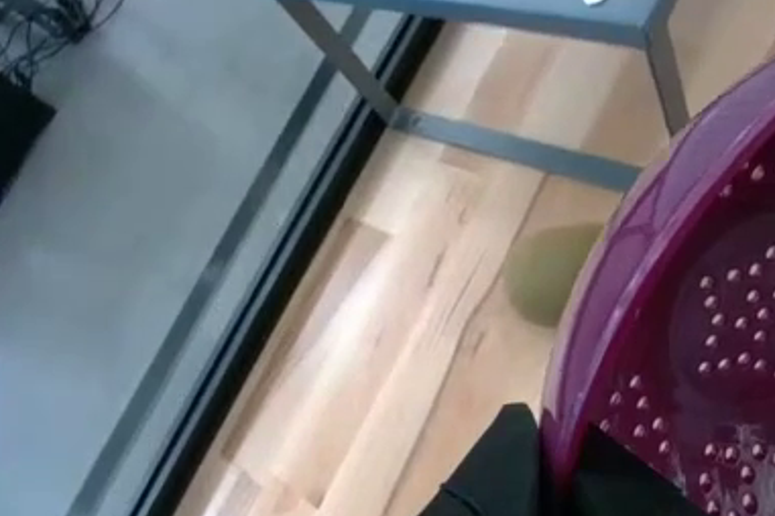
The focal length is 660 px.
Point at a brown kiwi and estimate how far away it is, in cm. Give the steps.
Pixel: (550, 273)
Opposite edges: (521, 315), (563, 225)
Apparent size = sqrt((563 - 521)^2 + (315 - 225)^2) = 99 px
Real size: about 4.8 cm
Depth = focal length * real size / apparent size = 660 * 4.8 / 99 = 32.0 cm
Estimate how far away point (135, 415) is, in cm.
168.2
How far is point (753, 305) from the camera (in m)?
0.132
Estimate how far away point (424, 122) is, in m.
0.430
